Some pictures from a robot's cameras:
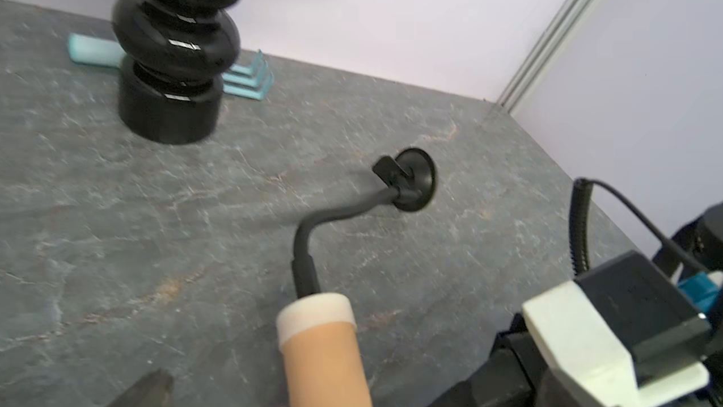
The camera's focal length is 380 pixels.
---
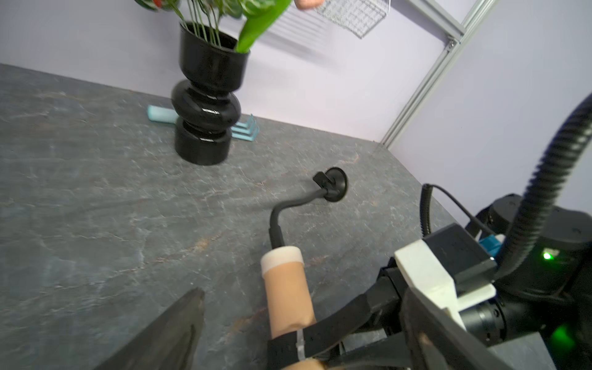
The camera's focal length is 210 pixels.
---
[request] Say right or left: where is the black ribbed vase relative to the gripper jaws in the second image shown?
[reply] left
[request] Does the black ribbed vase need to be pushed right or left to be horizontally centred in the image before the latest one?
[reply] right
